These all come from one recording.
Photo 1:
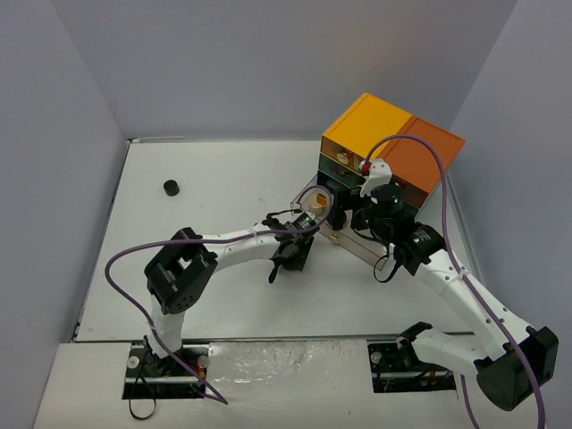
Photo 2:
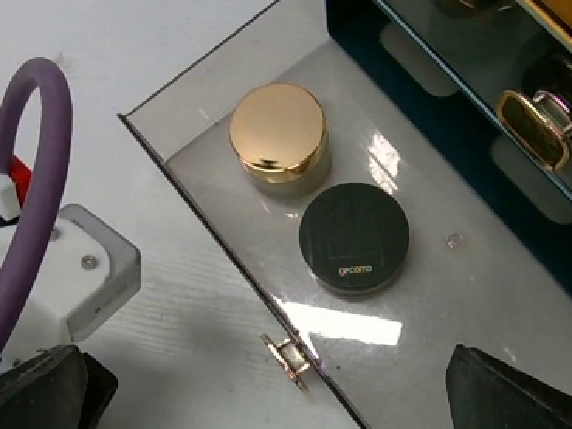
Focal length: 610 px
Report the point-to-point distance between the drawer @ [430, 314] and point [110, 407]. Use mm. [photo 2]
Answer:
200
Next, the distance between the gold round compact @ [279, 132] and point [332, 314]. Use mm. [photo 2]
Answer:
111
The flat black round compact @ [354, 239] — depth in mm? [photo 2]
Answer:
346
